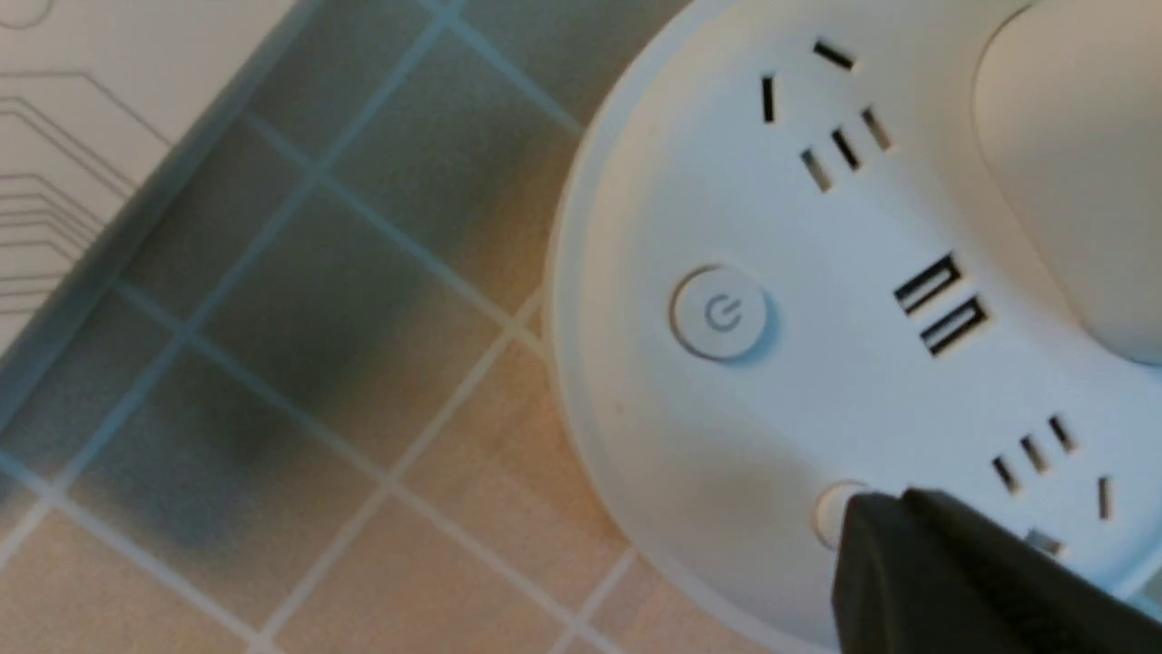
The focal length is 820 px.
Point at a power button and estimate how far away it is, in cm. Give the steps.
Location: (723, 314)
Edge pixels: (675, 295), (763, 331)
Size in the image = sqrt((763 - 675)^2 + (331 - 295)^2) = 95 px
Physical size ≈ 1.6 cm
Depth = focal length * physical size / size in the image = 820 * 1.6 / 95 = 13.8 cm
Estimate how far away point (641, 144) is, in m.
0.133
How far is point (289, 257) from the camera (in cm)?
15.5
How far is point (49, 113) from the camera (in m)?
0.112
